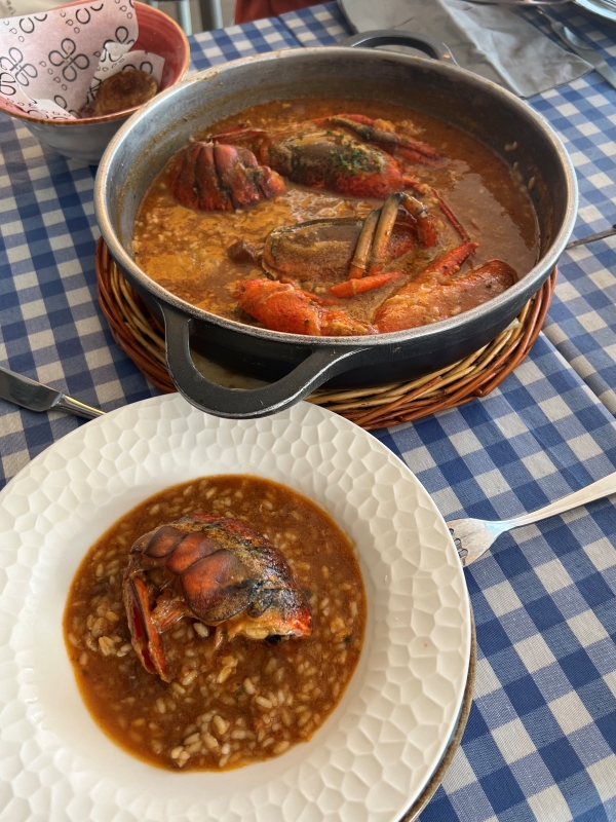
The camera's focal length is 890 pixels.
(1) State how much farther from the camera the seafood stew in pan at pixel x=336, y=219 is than the pan handle at pixel x=241, y=396.
Solution: 183 mm
(2) State how much farther from the camera the wicker basket at pixel x=343, y=403 is than the spot at x=428, y=600.
Solution: 110 mm
(3) State how much farther from the camera the spot at x=463, y=137 is than the spot at x=285, y=311.
Solution: 161 mm
(4) So how far away from us is the spot at x=389, y=671 in this picture?
Solution: 491 mm
